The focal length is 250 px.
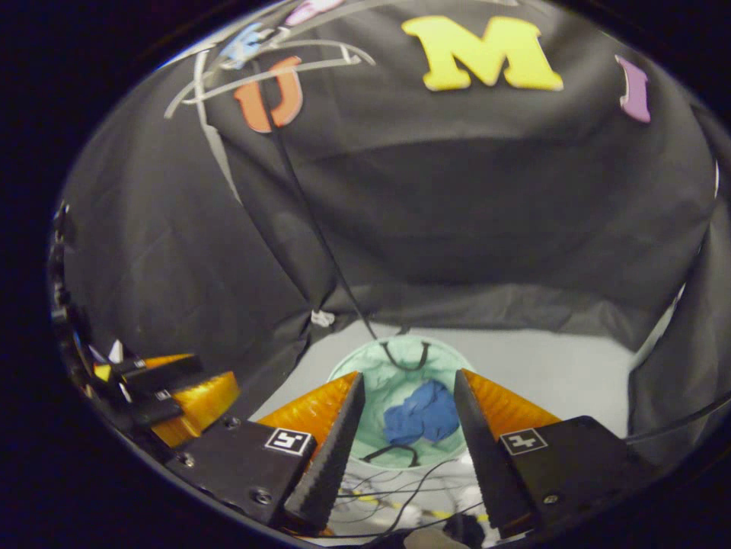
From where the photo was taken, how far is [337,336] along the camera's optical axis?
1.206m

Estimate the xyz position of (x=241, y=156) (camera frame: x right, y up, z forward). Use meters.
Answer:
(-0.442, 0.446, 0.667)

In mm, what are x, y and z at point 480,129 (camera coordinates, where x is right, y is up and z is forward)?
(250, 398, 437)

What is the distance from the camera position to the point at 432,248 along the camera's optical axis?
2.590 feet

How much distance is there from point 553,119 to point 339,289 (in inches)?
43.16

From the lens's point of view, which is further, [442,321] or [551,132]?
[442,321]

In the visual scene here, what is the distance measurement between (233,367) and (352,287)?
2.503ft

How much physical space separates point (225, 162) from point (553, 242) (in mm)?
1108

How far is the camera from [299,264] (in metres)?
1.038

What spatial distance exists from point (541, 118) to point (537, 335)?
2.788 ft

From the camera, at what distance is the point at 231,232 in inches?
33.51

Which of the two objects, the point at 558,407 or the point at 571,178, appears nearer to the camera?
the point at 571,178

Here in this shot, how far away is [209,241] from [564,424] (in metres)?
1.036

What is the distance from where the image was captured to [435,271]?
2.869ft

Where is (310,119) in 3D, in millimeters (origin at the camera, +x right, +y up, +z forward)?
(-180, 492, 551)

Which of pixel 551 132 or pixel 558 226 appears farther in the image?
pixel 558 226

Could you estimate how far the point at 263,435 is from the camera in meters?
0.068

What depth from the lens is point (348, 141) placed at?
58.3 centimetres

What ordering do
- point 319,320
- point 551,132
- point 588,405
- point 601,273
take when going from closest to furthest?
point 551,132, point 588,405, point 601,273, point 319,320

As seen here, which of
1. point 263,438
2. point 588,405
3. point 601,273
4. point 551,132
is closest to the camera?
point 263,438

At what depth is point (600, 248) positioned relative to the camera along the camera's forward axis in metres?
0.498

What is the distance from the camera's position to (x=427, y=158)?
554 millimetres

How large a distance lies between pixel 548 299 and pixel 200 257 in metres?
1.358
